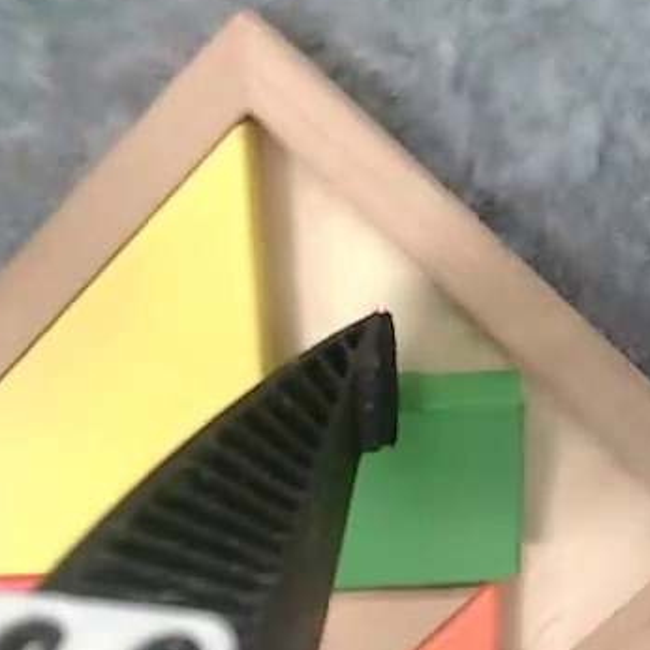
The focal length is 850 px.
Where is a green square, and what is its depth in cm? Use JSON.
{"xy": [438, 498], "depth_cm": 12.8}
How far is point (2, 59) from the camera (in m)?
0.123
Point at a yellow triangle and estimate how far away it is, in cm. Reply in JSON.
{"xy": [158, 344], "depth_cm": 12.6}
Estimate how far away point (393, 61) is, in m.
0.125
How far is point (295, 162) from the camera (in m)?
0.127
